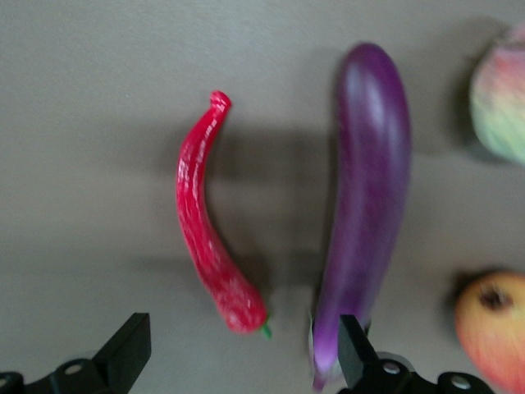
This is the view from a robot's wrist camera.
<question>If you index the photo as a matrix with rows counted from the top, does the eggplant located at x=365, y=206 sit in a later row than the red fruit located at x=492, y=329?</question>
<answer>no</answer>
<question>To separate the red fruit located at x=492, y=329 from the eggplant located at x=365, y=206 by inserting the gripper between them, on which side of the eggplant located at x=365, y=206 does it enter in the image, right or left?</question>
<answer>right</answer>
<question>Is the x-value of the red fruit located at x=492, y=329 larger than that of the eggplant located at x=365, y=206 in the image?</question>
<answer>yes</answer>
